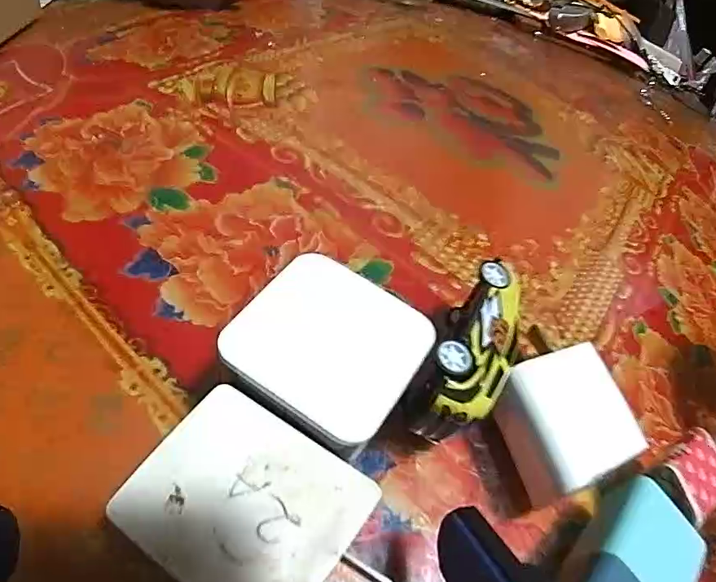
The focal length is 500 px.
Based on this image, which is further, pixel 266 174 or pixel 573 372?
pixel 266 174

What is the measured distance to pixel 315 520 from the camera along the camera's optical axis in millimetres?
109

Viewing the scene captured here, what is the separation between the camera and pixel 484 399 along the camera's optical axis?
0.144 m

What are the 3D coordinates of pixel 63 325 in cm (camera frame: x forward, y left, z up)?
(16.1, 10.7, -1.0)

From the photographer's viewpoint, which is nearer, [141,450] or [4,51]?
[141,450]

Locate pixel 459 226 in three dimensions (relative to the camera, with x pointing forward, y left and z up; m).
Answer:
(0.242, -0.051, 0.032)

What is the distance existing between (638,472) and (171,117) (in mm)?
289

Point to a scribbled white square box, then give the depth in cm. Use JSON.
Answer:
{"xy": [243, 510], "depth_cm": 10.7}

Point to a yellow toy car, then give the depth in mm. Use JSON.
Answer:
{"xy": [476, 359], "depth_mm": 144}

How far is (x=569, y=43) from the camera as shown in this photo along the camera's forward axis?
53.5 centimetres

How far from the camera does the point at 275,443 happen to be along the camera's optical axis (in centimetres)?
11.9

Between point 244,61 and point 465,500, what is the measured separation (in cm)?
30.0

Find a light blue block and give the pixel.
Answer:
(647,567)

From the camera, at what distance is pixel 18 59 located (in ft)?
0.964

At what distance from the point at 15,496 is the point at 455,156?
0.272 meters

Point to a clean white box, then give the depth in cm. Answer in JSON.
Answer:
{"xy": [325, 347], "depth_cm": 13.5}

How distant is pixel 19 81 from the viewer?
270 mm

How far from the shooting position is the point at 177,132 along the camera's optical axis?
0.817ft

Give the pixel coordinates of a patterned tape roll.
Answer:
[704,469]

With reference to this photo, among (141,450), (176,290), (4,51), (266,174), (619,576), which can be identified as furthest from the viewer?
(4,51)

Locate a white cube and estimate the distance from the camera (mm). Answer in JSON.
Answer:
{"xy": [565, 421], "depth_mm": 145}

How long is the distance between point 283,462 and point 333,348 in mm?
34

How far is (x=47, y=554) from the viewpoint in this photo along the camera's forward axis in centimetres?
11.0
